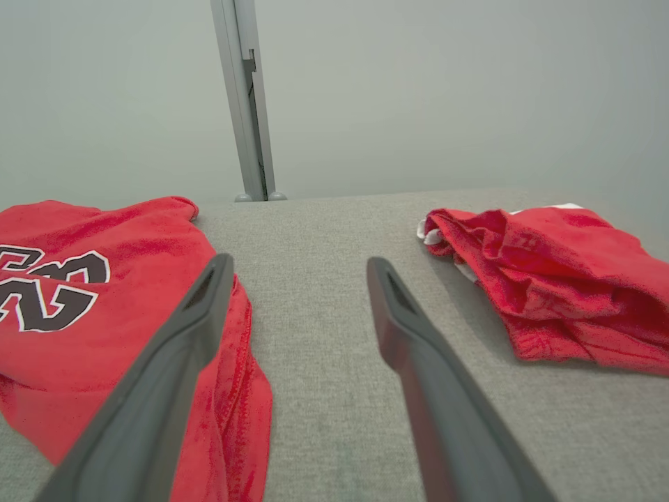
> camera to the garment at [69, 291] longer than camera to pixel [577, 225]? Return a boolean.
False
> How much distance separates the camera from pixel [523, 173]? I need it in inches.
27.0
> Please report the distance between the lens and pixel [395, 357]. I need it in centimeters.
8.5
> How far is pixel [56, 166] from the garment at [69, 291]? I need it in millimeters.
581
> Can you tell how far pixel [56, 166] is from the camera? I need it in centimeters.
62.8
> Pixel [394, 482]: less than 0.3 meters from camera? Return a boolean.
True
